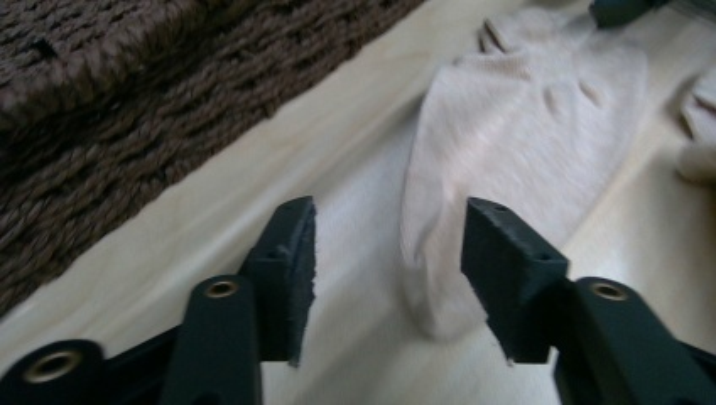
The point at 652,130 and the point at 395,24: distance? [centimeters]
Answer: around 12.8cm
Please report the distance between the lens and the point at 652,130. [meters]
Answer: around 0.159m
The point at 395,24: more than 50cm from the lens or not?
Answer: no
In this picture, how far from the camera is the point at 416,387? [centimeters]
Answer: around 11.6cm
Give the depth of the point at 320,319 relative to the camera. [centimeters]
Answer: around 12.5cm
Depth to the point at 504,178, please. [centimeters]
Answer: around 15.0cm
